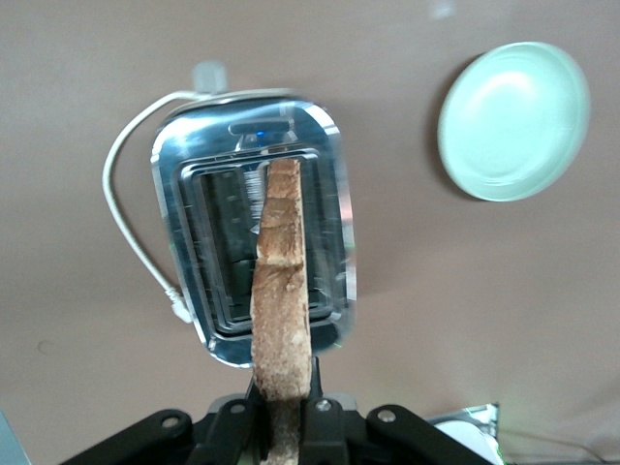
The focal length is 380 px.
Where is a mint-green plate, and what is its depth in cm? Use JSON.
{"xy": [515, 111], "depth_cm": 49.1}
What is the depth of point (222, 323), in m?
0.335
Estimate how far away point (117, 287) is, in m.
0.503
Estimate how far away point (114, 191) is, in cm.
46.1
